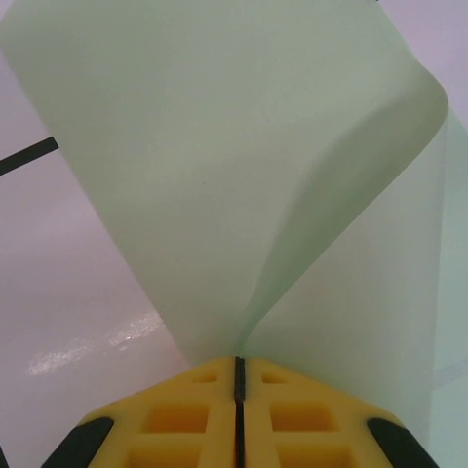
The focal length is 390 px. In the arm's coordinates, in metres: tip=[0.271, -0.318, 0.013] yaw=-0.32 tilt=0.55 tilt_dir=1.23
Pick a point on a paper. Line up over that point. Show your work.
Paper: pixel (229, 132)
Where the gripper would land: (240, 369)
Error right in the image ≈ -0.002 m
Error up in the image ≈ 0.064 m
Image right, in the arm's axes = (cos(yaw), sin(yaw)) = (cos(-0.32), sin(-0.32)) = (0.949, -0.315)
Image up, in the arm's axes = (-sin(yaw), cos(yaw)) = (0.315, 0.949)
Move = error right × image right + error up × image up = -0.002 × (0.949, -0.315) + 0.064 × (0.315, 0.949) = (0.018, 0.061) m
New position = tip + move = (0.271, -0.318) + (0.018, 0.061) = (0.289, -0.257) m
Distance to move = √(0.018² + 0.061²) = 0.064 m
Lined up to begin with (within 0.02 m)? 0.064 ≥ 0.02, so no
